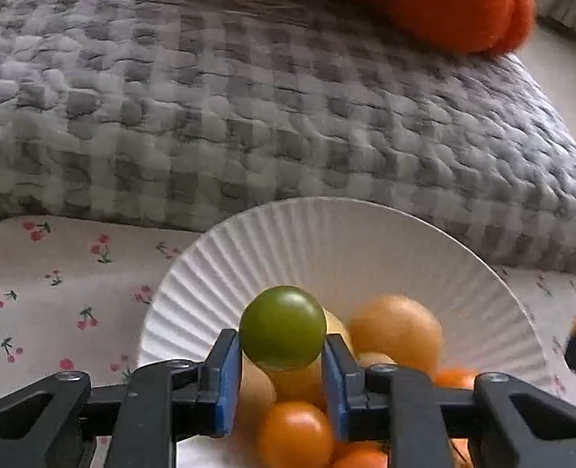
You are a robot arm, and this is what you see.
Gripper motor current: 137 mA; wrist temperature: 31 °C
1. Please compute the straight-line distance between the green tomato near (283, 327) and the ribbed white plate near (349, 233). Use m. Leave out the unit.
0.143
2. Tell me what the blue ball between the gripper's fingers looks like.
The ball between the fingers is green rather than blue, and it is round and shiny.
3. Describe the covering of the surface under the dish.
It is a pale cloth with a small reddish floral print, next to a grey woven-textured material.
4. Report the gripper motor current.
The gripper motor current is 137 mA.
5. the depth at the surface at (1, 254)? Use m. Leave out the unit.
0.250
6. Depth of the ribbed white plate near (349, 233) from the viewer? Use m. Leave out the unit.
0.281
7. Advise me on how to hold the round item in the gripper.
Grip gently to avoid bruising it.
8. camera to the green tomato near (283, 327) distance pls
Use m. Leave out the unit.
0.145
